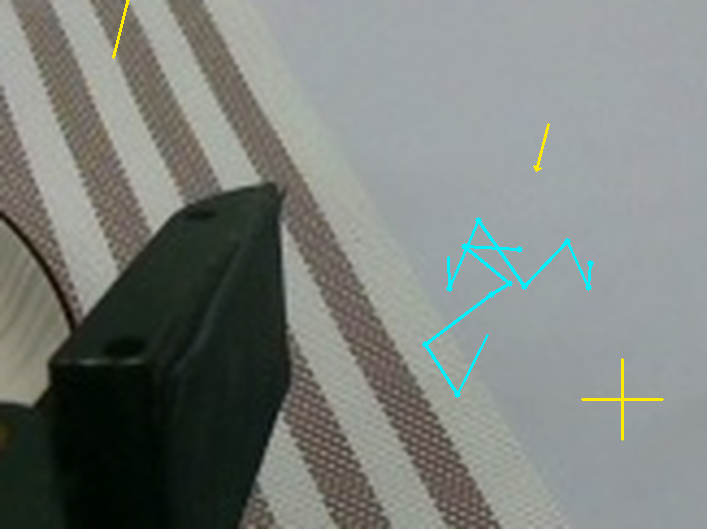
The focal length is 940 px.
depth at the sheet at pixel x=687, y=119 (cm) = 31.2
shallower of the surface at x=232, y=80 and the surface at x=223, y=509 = surface at x=223, y=509
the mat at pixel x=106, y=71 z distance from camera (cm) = 29.7
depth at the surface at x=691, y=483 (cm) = 22.9
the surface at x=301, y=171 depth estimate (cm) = 28.0
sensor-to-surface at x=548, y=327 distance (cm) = 25.4
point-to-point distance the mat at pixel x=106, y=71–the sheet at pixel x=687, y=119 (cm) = 19.2
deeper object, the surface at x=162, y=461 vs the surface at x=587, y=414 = surface at x=587, y=414
